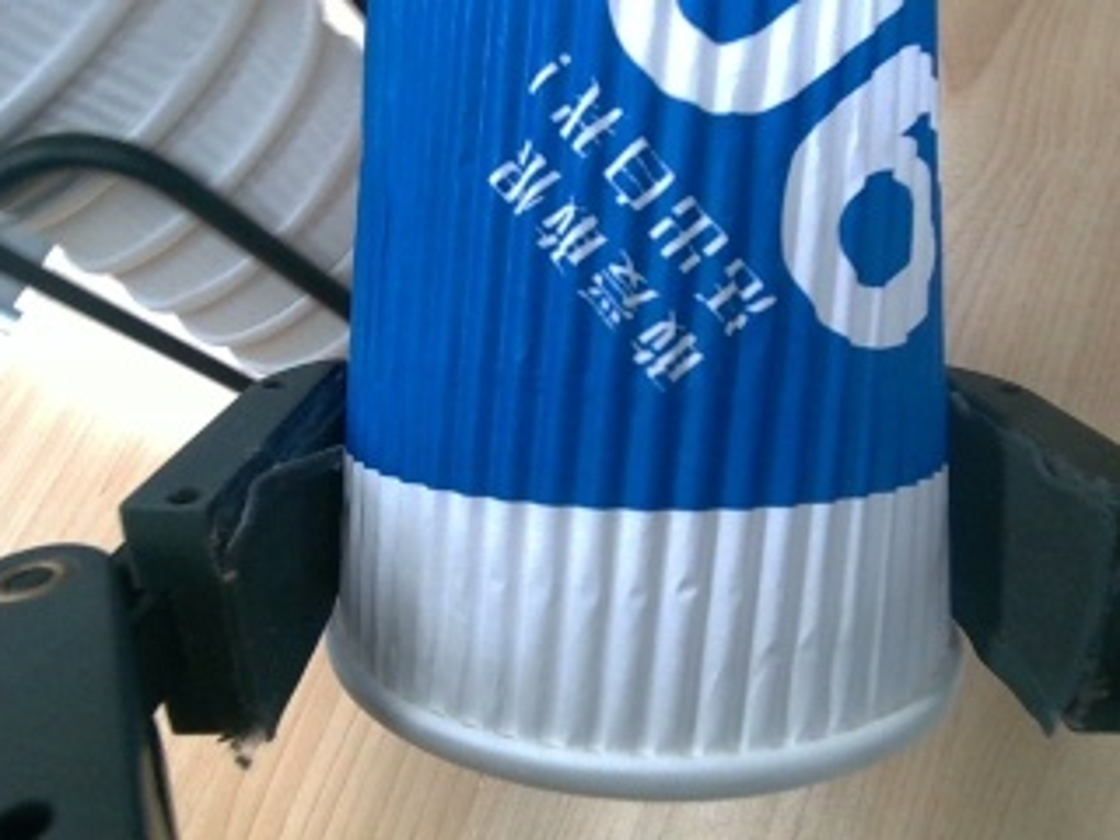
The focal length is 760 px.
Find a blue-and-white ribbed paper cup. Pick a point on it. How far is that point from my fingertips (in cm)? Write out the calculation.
Where the fingertips would meet: at (617, 387), depth ≈ 10.8 cm
Blue-and-white ribbed paper cup: at (642, 617), depth ≈ 6.6 cm
Forward = object depth − fingertip depth = 6.6 − 10.8 = -4.2 cm
Right of the fingertips ≈ 0.0 cm
Down from the fingertips ≈ 2.2 cm
Total distance = √(forward² + right² + down²) = √((-4.2)² + 0.0² + 2.2²) = 4.7 cm
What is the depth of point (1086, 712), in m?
0.07
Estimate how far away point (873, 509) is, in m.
0.07
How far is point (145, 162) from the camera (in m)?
0.12
